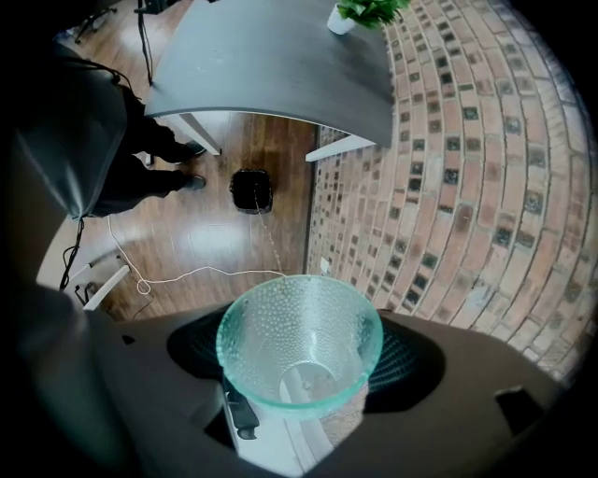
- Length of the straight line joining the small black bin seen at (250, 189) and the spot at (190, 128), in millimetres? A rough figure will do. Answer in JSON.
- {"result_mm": 607}
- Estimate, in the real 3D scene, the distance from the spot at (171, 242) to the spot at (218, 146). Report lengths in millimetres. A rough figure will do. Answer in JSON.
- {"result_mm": 900}
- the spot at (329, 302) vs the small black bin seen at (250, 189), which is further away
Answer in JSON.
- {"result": "small black bin seen at (250, 189)"}
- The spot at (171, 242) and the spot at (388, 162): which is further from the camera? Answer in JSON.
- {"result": "spot at (171, 242)"}
